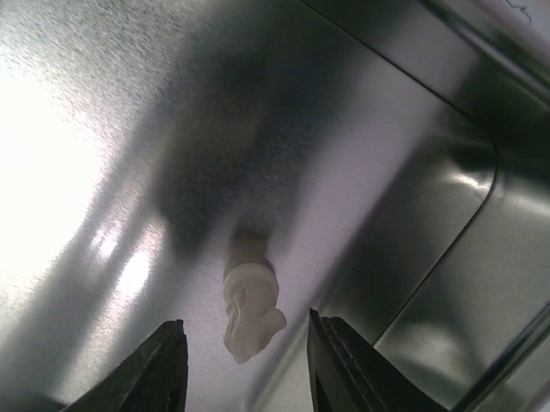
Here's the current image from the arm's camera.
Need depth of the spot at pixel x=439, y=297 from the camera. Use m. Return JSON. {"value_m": 0.125}
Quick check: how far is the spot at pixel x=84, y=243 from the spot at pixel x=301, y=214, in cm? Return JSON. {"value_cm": 6.9}
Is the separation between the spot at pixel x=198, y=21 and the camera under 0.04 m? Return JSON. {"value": false}
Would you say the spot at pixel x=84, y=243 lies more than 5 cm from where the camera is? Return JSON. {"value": true}
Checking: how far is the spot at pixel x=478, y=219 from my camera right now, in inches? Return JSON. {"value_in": 5.0}
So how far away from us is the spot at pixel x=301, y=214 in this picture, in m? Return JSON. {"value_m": 0.120}
